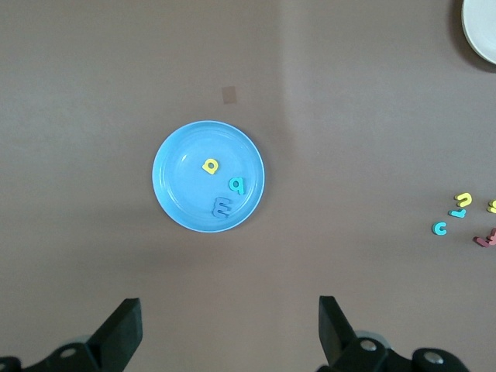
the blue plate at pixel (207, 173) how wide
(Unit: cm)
19.8 centimeters.
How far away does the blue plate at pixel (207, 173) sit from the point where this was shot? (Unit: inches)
21.6 inches.
